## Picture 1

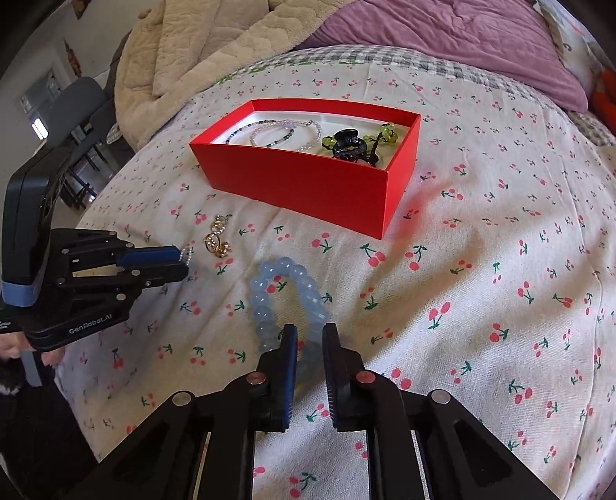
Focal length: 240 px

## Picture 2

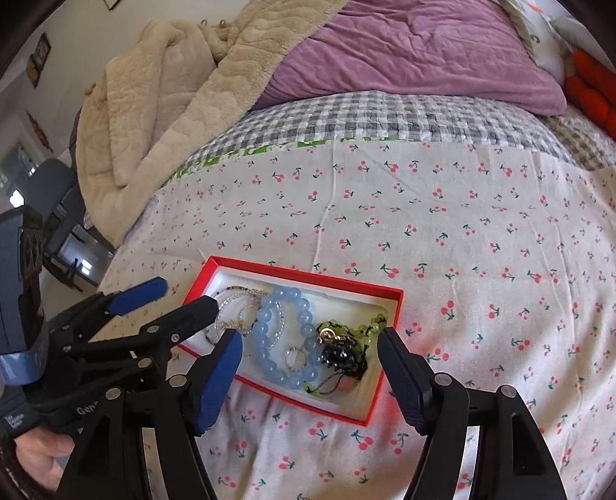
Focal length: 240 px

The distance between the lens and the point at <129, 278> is 34.7 centimetres.
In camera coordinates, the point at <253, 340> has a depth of 17.5 centimetres.
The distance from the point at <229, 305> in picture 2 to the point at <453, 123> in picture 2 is 37.8 centimetres.
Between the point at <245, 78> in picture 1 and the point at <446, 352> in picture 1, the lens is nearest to the point at <446, 352> in picture 1.
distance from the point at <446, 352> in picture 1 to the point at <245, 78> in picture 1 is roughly 52.1 centimetres
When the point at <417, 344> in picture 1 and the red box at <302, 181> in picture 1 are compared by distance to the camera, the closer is the point at <417, 344> in picture 1.
